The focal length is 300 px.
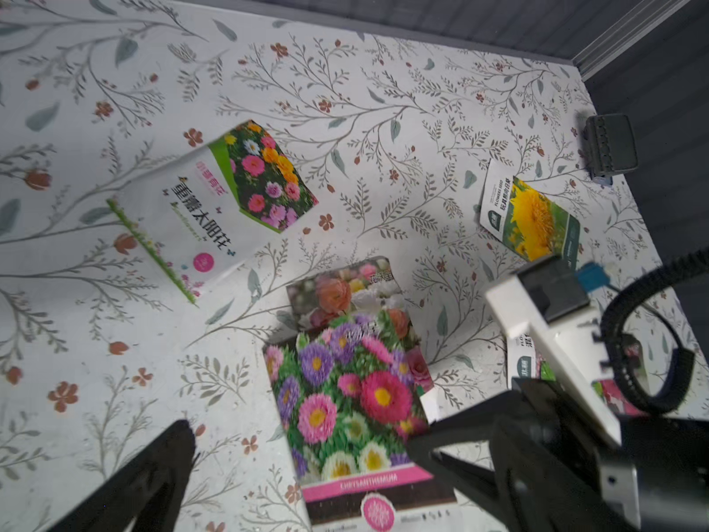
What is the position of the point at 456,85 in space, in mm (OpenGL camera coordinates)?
(147, 246, -443)

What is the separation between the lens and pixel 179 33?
0.28m

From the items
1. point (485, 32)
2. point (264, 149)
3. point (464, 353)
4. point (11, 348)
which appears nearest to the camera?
point (11, 348)

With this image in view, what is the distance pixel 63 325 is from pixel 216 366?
0.11m

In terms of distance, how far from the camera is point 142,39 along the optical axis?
10.55 inches

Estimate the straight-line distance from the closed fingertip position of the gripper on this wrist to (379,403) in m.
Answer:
0.13

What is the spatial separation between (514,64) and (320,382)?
1.893 feet

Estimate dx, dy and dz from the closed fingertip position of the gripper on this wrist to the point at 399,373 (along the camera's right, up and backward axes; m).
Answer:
(0.037, -0.021, -0.120)

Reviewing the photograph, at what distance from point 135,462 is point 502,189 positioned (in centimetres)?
45.8

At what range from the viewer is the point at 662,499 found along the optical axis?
147mm

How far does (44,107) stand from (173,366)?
0.22m

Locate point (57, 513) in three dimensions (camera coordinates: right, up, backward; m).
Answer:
(-0.186, -0.145, -0.175)

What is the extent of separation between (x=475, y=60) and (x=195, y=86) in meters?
0.42

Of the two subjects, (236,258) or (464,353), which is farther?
(464,353)

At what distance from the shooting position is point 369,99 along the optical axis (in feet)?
1.21

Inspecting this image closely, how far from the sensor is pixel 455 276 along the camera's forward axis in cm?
35.3

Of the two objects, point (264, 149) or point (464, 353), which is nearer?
point (264, 149)

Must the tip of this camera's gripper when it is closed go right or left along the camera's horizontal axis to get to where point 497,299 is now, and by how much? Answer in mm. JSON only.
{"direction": "right", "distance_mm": 82}

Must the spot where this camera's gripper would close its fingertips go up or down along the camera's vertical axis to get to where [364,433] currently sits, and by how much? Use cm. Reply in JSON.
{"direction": "down", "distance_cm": 6.1}

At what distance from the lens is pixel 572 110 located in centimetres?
56.0

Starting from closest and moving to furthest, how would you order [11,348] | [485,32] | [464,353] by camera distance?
[11,348], [464,353], [485,32]

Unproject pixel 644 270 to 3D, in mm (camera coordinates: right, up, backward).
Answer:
(475, -6, -521)

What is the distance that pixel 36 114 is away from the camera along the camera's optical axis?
219 millimetres

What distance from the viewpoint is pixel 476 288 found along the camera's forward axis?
363 mm

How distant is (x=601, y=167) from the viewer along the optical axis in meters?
0.51

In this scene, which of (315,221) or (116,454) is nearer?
(116,454)

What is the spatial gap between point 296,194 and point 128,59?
0.615 ft
